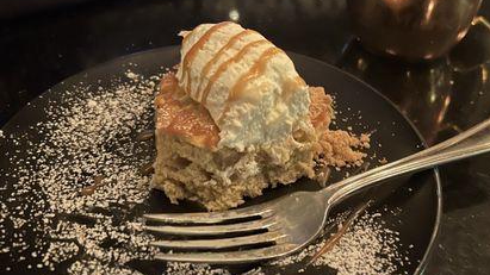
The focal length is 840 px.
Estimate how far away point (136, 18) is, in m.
0.523
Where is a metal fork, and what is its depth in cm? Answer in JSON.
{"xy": [312, 206], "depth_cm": 37.1}
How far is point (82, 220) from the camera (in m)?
0.356
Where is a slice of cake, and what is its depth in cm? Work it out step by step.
Pixel: (234, 118)
Opposite edges: (198, 201), (270, 42)
Apparent span = √((270 − 198)² + (201 − 42)²) = 175 px
True span ≈ 8.0 cm
Depth = focal length × true span ÷ apparent span = 840 × 8.0 ÷ 175 = 38.4 cm
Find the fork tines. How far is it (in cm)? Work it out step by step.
Pixel: (218, 236)
Opposite edges: (144, 229), (285, 236)
Apparent span = √((285 − 144)² + (236 − 229)²) = 141 px
True span ≈ 6.0 cm
Depth = focal length × true span ÷ apparent span = 840 × 6.0 ÷ 141 = 35.7 cm
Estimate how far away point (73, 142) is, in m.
0.392
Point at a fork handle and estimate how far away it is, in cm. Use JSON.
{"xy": [441, 154], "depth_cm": 39.6}
